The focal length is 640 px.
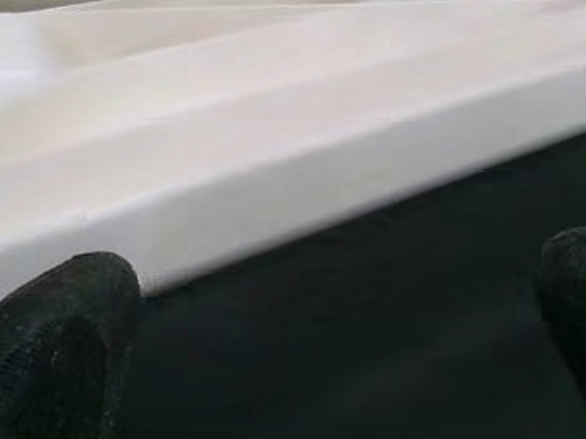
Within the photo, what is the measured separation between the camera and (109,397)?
0.086 m

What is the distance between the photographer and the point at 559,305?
3.67 inches

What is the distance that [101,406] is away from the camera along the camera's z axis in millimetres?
84

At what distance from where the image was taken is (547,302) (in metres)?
0.098

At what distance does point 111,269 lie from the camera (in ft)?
0.311

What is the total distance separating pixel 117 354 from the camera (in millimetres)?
89

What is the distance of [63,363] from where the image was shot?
0.239 feet
